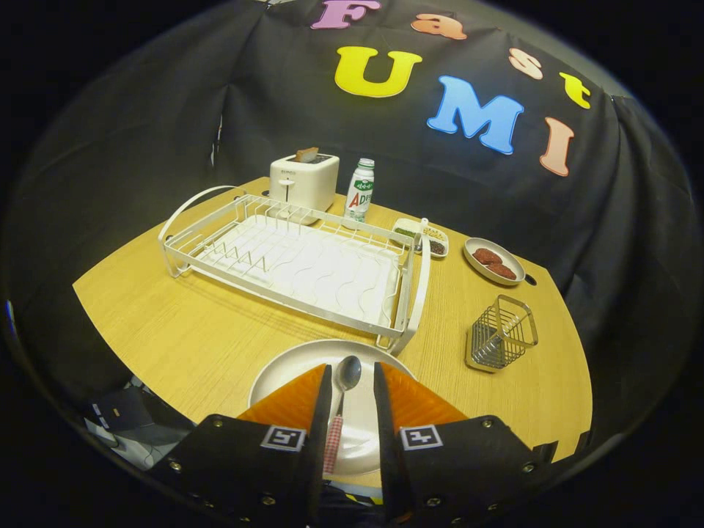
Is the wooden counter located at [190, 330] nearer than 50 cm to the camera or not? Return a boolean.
True
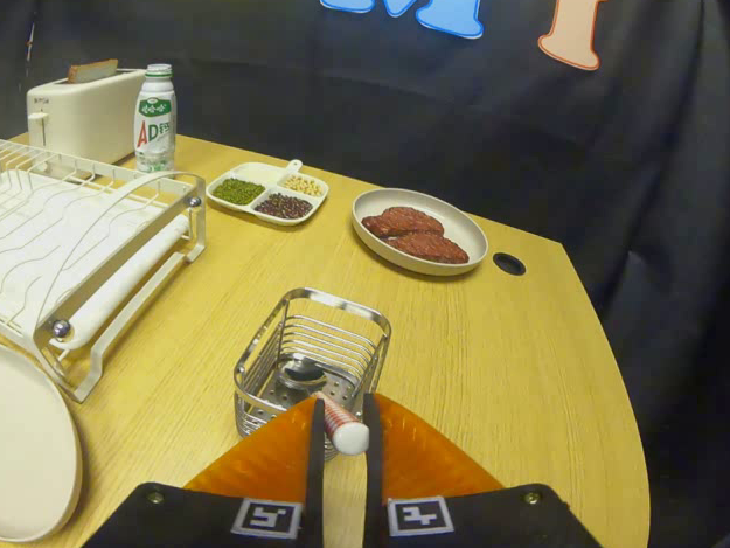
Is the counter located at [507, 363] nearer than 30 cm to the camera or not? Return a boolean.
False
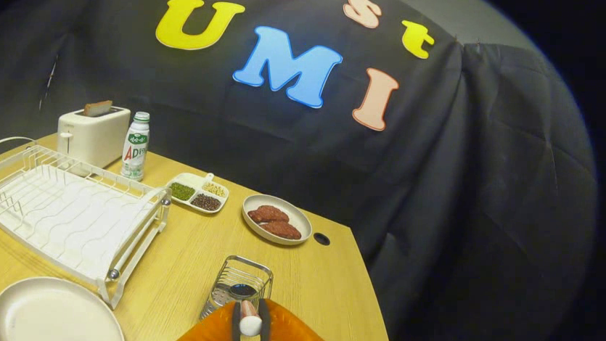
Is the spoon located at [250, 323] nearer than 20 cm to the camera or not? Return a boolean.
True
